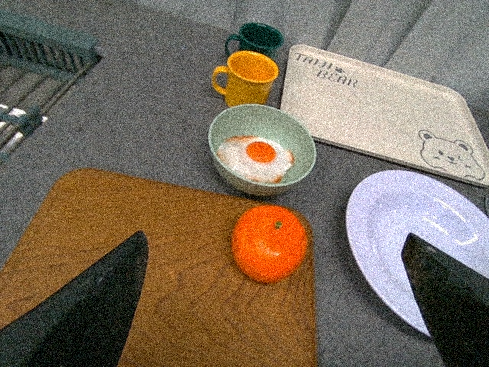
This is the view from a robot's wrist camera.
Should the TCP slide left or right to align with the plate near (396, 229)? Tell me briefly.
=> Looks like right.
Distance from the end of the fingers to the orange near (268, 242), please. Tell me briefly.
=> I estimate 178 mm.
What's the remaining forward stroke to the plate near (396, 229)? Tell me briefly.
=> Looks like 236 mm.
